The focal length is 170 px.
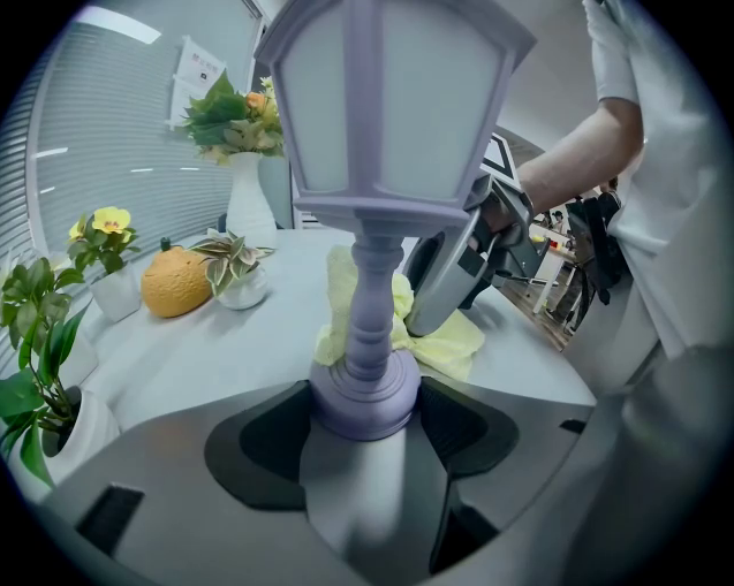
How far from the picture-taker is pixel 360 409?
7.4 centimetres

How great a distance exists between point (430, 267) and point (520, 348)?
14.2 centimetres

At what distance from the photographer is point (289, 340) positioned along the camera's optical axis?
0.472 feet

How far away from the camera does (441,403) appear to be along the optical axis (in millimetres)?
66

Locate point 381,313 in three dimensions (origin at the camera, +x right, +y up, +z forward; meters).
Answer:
(0.006, -0.008, 0.065)

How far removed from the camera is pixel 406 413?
0.079m

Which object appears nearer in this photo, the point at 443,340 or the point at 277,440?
the point at 277,440

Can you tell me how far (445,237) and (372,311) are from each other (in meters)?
0.103

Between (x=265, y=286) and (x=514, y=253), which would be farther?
(x=265, y=286)

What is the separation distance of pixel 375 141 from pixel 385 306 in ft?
0.171

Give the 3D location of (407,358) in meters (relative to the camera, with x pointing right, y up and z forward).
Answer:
(0.024, -0.039, 0.098)

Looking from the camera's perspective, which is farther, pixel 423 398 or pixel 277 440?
pixel 423 398

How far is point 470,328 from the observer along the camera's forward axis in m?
0.140

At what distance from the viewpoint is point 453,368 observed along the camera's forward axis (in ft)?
0.403

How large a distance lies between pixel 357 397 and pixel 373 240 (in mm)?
71

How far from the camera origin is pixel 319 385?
0.083 metres

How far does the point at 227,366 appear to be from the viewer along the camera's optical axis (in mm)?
110
